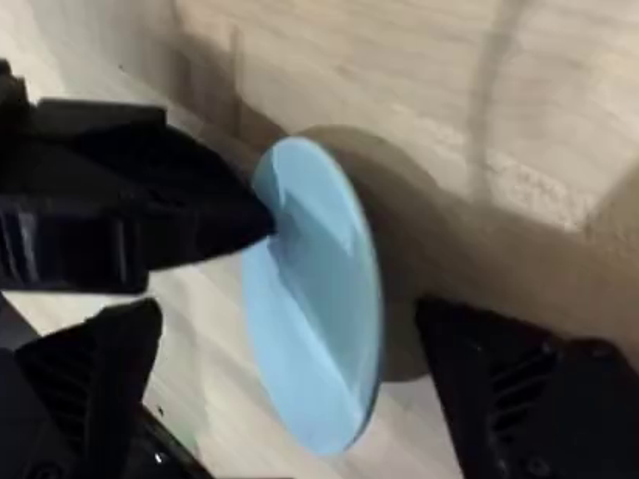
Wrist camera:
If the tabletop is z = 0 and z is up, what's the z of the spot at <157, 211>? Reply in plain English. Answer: The spot at <157, 211> is 6 cm above the tabletop.
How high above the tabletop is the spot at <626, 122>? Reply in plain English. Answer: Relative to the tabletop, the height of the spot at <626, 122> is 0 cm.
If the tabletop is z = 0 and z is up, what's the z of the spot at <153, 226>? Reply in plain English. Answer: The spot at <153, 226> is 6 cm above the tabletop.
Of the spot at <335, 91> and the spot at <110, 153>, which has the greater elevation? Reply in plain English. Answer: Of the spot at <335, 91> and the spot at <110, 153>, the spot at <110, 153> is higher.
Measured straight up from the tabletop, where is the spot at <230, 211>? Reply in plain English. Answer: Measured up from the tabletop, the spot at <230, 211> is at 3 cm.
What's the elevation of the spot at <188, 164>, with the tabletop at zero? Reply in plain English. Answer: The spot at <188, 164> is 2 cm above the tabletop.
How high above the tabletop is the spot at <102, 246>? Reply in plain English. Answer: Relative to the tabletop, the height of the spot at <102, 246> is 8 cm.
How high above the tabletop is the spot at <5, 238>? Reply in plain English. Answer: The spot at <5, 238> is 10 cm above the tabletop.
